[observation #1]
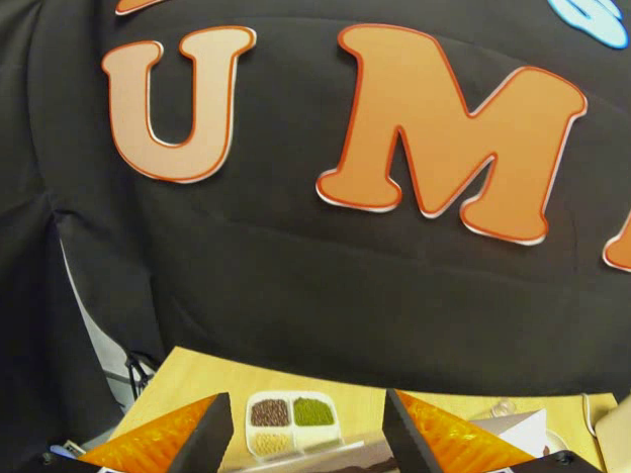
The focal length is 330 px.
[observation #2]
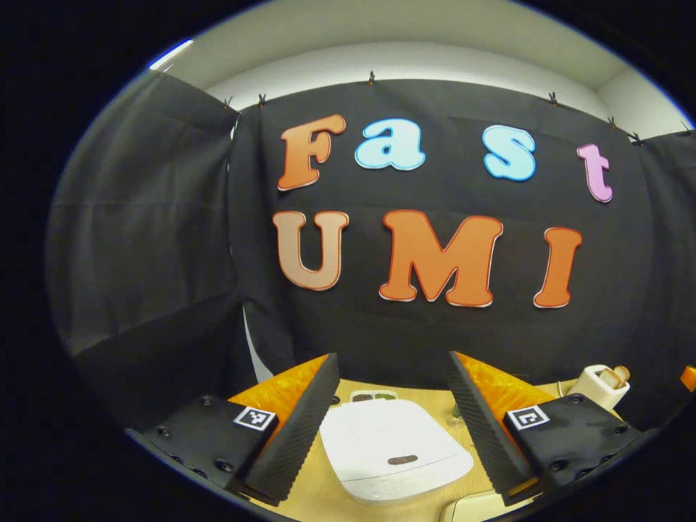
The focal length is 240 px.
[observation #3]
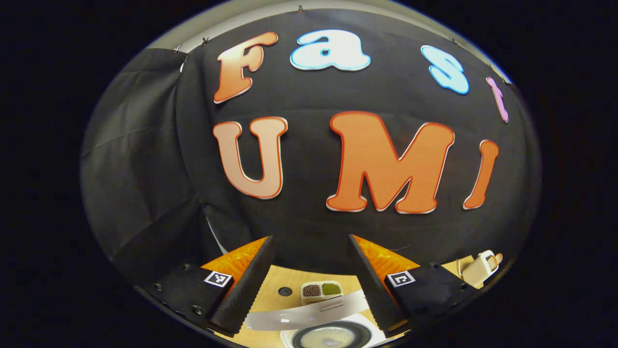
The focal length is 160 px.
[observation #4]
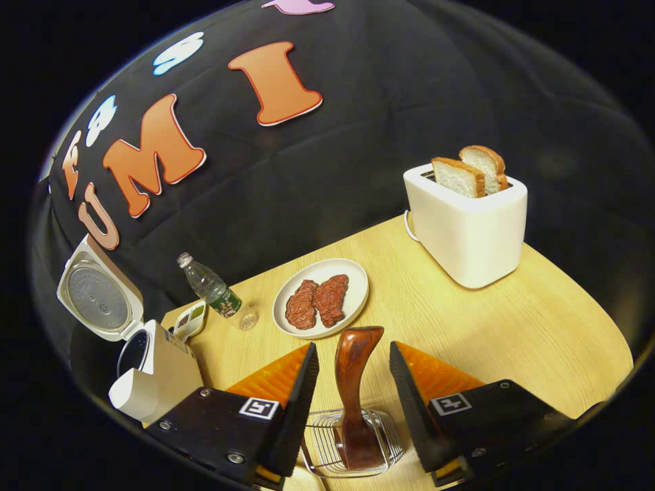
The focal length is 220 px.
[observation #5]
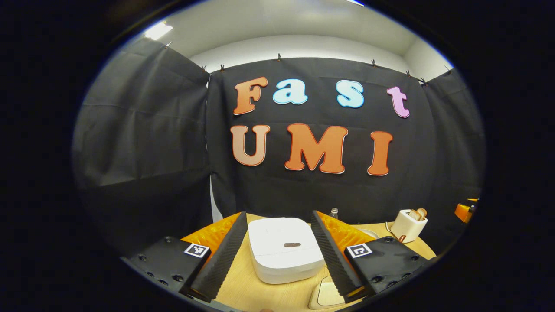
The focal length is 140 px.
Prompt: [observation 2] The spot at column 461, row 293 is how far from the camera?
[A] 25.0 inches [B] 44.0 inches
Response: A

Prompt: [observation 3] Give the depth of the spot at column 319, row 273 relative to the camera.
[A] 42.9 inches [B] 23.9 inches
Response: B

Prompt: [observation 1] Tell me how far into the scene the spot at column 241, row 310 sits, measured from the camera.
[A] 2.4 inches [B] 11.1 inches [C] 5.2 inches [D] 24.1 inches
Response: D

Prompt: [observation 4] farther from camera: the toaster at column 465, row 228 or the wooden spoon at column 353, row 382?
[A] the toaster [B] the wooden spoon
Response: A

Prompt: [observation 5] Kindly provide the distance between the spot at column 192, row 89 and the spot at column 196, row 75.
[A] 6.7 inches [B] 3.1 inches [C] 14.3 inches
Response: A

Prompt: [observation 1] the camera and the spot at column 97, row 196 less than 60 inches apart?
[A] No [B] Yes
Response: B

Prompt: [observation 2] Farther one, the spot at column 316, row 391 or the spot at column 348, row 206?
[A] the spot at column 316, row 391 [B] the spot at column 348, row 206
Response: B

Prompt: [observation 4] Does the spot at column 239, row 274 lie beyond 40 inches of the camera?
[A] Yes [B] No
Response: B

